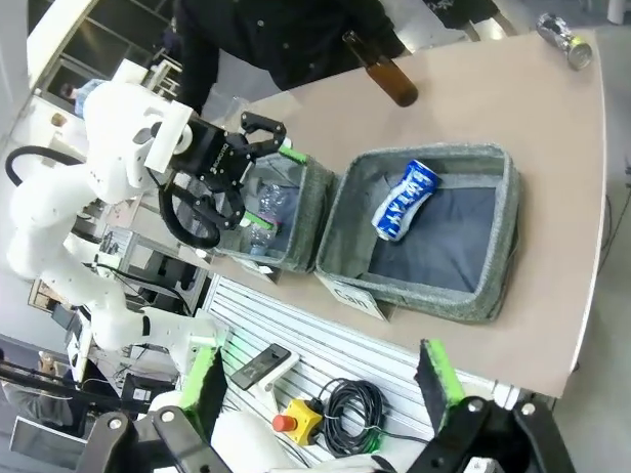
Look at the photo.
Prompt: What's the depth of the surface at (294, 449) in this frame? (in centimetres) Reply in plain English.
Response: The surface at (294, 449) has a depth from the camera of 74.3 centimetres.

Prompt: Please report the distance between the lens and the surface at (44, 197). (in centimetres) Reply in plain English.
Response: Relative to the camera, the surface at (44, 197) sits at a depth of 47.7 centimetres.

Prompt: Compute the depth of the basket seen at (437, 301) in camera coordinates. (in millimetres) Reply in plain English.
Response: The depth of the basket seen at (437, 301) is 427 millimetres.

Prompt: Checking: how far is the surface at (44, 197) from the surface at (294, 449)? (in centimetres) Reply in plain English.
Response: The Euclidean distance from the surface at (44, 197) to the surface at (294, 449) measures 72.6 centimetres.

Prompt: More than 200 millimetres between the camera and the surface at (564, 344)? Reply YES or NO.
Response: YES

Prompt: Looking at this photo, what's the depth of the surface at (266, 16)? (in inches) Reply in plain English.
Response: The estimated depth of the surface at (266, 16) from the camera is 35.6 inches.

